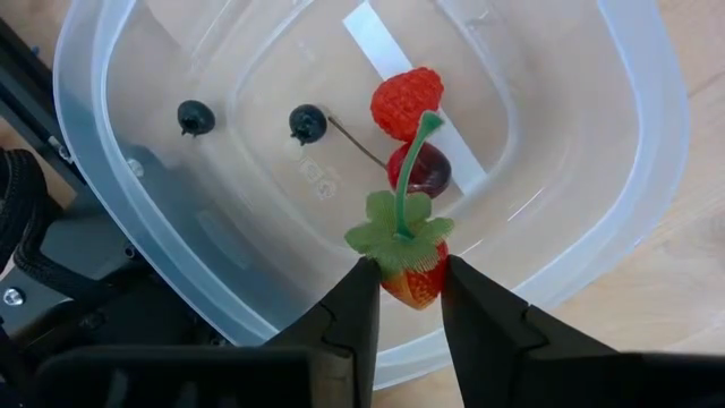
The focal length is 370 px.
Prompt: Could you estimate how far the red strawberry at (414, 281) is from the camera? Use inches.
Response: 3.7 in

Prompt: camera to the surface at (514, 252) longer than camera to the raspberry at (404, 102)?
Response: Yep

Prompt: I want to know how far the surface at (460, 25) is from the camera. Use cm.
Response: 14.4 cm

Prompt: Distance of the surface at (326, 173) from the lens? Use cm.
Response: 16.8 cm

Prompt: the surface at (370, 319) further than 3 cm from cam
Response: Yep

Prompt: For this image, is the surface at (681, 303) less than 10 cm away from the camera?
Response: Nope

